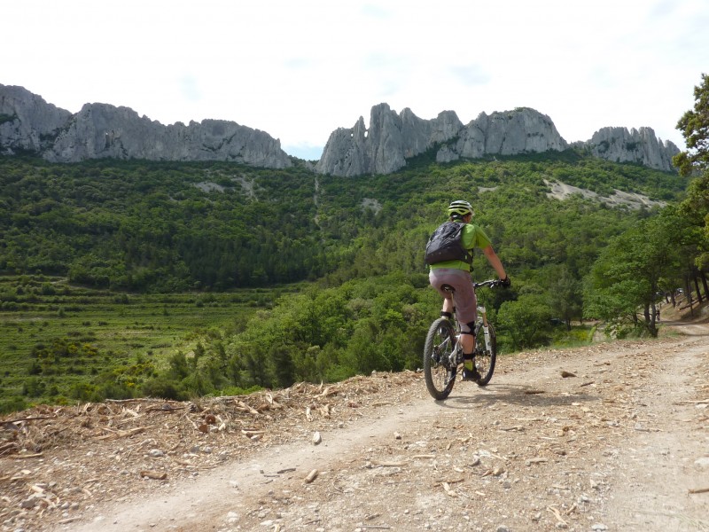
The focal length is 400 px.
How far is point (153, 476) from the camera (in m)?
3.732
